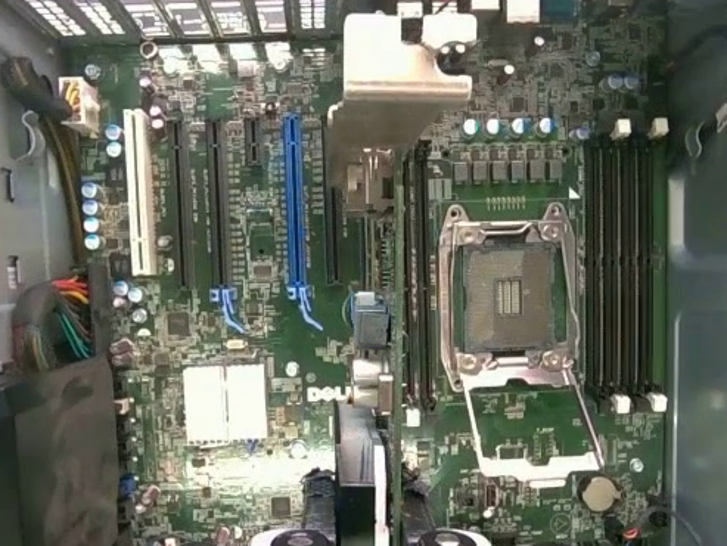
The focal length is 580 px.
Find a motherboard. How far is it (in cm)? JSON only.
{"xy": [241, 266], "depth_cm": 31.8}
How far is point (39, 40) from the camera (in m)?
0.285
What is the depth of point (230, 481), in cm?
32.6
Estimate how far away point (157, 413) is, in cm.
32.2
